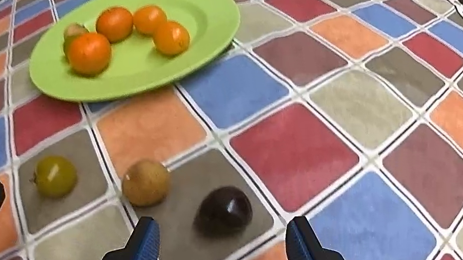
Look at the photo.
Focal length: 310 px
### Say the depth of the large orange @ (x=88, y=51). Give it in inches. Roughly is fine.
9 in

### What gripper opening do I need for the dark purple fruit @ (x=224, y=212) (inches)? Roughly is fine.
1 in

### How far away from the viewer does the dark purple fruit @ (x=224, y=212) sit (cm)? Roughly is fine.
15 cm

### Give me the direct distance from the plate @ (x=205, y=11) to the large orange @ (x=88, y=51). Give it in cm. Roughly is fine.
13 cm

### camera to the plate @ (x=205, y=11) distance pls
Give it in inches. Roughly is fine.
12 in

